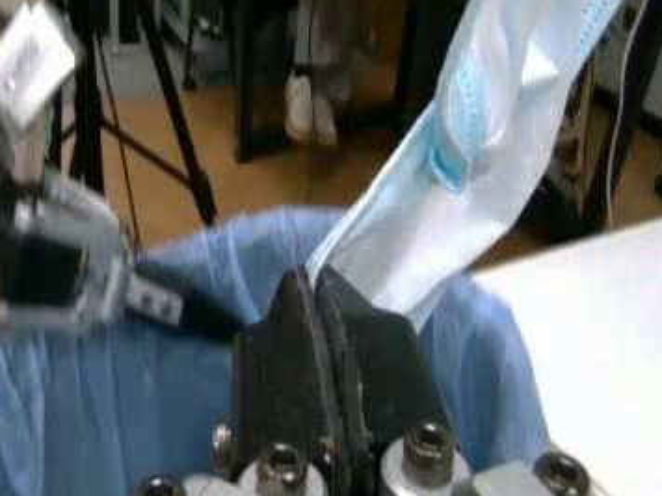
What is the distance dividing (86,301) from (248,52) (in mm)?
1850

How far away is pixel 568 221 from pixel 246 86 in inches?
41.65

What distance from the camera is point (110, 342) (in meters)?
0.270

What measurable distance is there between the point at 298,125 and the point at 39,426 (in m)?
1.816

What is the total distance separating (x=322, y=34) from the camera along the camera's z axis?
199.2 cm

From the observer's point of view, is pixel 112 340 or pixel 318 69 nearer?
pixel 112 340

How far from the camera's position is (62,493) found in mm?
251

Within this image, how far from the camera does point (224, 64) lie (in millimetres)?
2611

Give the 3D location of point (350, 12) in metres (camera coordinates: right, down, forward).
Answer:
(0.055, -0.569, 2.014)

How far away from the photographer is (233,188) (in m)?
2.028

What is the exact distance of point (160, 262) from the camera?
280 mm

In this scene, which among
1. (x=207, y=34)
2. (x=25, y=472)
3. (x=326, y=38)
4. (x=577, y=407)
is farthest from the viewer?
(x=207, y=34)

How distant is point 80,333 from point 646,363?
0.305m

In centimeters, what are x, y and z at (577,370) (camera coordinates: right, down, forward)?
(13.4, 5.1, 34.8)

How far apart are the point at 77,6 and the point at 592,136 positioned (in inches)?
87.61

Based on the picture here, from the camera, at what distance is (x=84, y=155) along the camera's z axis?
85.3cm

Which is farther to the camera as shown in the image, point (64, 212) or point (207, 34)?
point (207, 34)

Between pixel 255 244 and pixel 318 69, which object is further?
pixel 318 69

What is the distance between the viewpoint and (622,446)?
31.2 centimetres

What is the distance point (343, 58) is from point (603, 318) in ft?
5.753

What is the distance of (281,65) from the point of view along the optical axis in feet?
8.109

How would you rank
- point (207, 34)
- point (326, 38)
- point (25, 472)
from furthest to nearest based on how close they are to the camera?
point (207, 34), point (326, 38), point (25, 472)

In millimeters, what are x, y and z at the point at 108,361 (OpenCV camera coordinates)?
(-104, 40, 270)
